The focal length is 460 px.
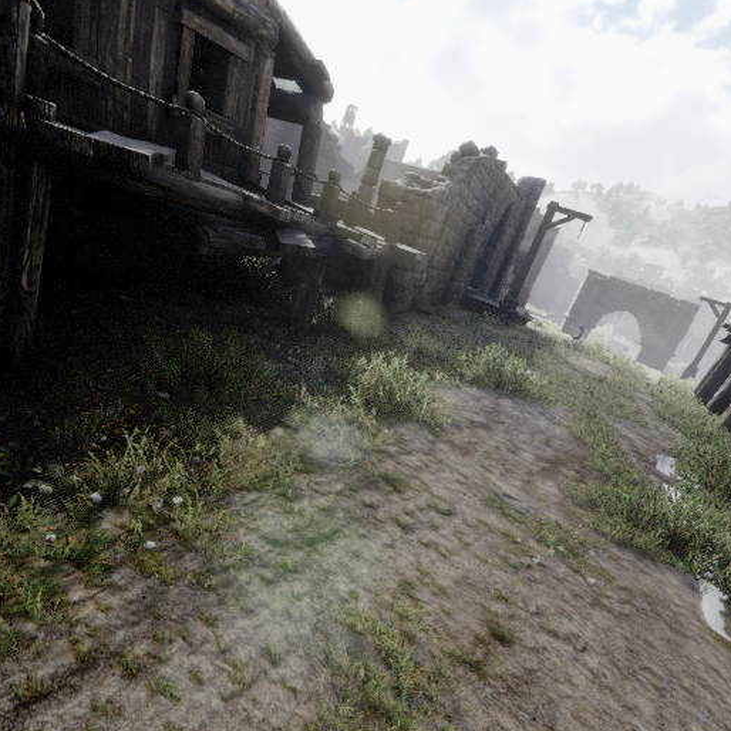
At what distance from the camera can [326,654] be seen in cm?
232

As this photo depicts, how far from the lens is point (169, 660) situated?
2013 millimetres

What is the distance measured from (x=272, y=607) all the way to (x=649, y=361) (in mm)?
38442

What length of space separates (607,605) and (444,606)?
1433 millimetres

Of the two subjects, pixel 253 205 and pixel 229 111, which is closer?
pixel 253 205

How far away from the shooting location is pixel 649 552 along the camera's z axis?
14.4 feet

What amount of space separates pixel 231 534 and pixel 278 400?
2484 millimetres

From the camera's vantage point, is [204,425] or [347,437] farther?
[347,437]

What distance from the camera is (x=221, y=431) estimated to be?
12.1ft

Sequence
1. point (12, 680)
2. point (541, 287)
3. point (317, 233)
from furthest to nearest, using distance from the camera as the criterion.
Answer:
point (541, 287), point (317, 233), point (12, 680)

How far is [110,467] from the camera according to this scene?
3.27 meters

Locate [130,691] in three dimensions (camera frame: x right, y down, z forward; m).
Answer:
(-0.98, 1.35, 1.84)

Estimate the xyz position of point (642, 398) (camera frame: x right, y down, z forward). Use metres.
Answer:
(7.18, 0.87, 12.11)

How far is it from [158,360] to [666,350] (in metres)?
38.0

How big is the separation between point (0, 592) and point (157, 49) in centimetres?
709

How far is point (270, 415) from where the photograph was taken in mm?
4728

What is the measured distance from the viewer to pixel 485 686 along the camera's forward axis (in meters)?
2.47

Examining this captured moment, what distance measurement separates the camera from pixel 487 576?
131 inches

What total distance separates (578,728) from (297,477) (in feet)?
7.35

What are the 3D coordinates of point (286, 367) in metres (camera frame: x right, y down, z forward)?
(-1.11, 0.03, 6.27)

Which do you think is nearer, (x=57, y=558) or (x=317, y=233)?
(x=57, y=558)

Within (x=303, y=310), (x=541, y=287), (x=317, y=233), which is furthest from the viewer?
(x=541, y=287)

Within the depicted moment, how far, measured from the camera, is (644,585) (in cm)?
385
